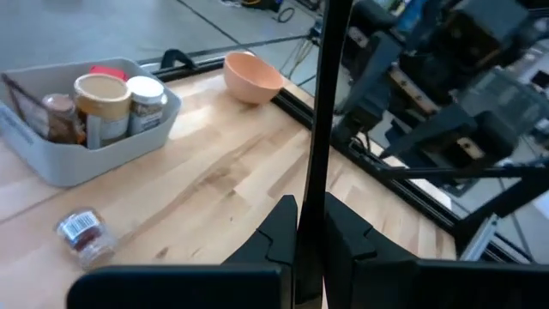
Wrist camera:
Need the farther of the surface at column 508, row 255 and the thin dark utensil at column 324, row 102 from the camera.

the surface at column 508, row 255

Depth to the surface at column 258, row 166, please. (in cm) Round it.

53 centimeters from the camera.

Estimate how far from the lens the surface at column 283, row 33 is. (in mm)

About 4356 millimeters from the camera.

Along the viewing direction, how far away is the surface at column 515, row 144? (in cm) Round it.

Looks like 22 centimeters.

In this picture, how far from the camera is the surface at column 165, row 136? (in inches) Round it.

About 17 inches.

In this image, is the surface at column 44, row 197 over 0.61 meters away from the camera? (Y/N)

N

